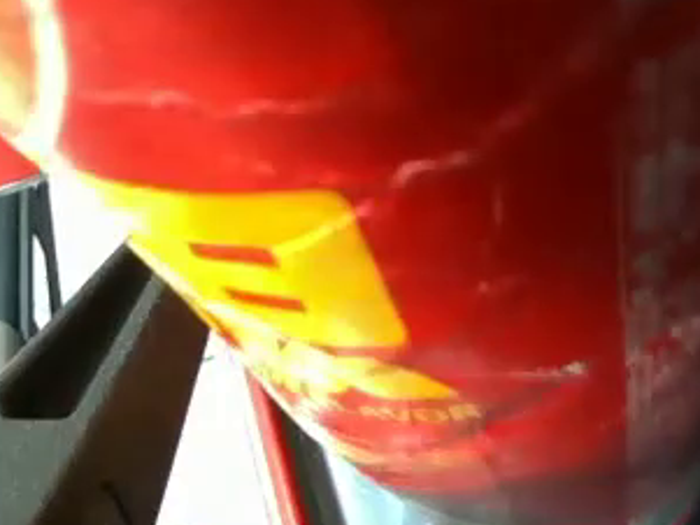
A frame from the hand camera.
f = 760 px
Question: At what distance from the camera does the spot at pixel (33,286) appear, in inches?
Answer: The depth is 14.8 in.

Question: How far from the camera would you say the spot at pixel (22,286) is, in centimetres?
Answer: Roughly 37.7 cm from the viewpoint.

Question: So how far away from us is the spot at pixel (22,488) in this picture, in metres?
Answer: 0.078 m, roughly.

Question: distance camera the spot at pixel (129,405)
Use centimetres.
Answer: That's 9.2 cm.

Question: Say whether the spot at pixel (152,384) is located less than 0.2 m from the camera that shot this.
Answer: Yep.

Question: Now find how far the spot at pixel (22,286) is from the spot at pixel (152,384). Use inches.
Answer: Approximately 12.0 in.

